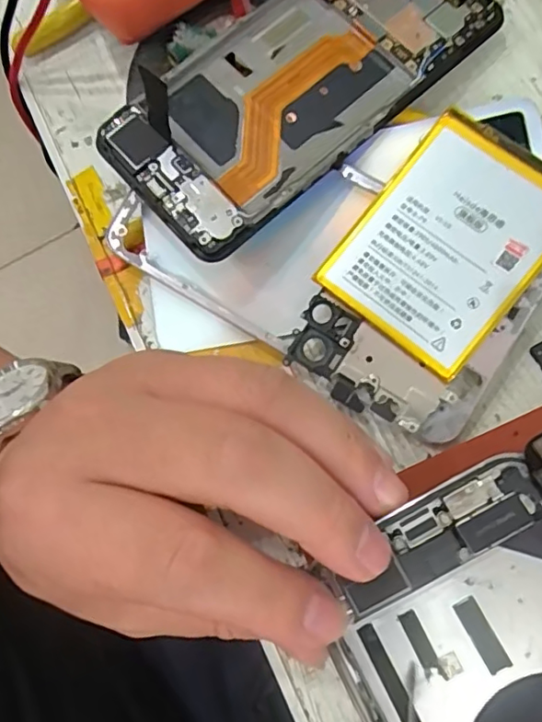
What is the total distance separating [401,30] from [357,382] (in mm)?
136

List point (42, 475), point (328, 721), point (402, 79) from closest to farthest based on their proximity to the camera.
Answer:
point (42, 475) → point (328, 721) → point (402, 79)

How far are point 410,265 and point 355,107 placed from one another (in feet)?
0.218

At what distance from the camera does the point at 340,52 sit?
0.219m

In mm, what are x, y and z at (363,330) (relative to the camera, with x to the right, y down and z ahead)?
(33, -11, 200)

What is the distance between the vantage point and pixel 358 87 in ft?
0.708

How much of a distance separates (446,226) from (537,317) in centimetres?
4.7

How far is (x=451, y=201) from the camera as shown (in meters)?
0.195

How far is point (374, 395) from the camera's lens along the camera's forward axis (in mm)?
198

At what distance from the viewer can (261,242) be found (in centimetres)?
22.3

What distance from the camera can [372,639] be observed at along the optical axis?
0.516 feet

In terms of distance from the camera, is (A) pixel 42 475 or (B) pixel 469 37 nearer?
(A) pixel 42 475

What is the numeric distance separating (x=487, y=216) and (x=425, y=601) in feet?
0.414

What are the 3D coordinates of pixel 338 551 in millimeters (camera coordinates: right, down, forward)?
(17, 48, 143)

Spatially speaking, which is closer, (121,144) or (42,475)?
(42,475)

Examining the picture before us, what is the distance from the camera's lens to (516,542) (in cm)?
15.5

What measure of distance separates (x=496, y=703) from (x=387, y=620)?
0.111ft

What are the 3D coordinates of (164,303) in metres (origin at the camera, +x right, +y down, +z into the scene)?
(-0.042, -0.022, 0.224)

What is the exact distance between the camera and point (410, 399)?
0.642 ft

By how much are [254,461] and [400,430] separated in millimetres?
84

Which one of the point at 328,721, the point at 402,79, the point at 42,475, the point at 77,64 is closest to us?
the point at 42,475

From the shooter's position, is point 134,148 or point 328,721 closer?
point 328,721

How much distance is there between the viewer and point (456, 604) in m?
0.155
